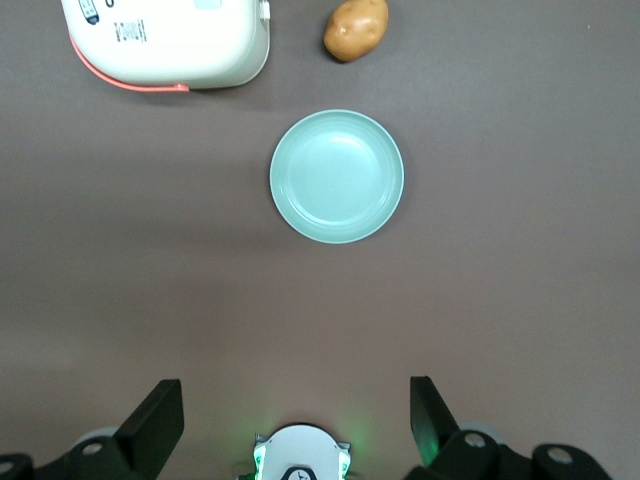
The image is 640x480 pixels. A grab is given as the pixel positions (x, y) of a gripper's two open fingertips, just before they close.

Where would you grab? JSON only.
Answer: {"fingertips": [[268, 187], [322, 173]]}

